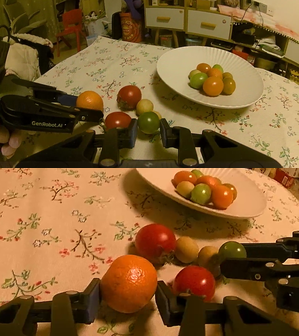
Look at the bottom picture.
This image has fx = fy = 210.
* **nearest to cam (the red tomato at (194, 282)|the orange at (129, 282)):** The orange.
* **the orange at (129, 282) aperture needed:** 3.5 cm.
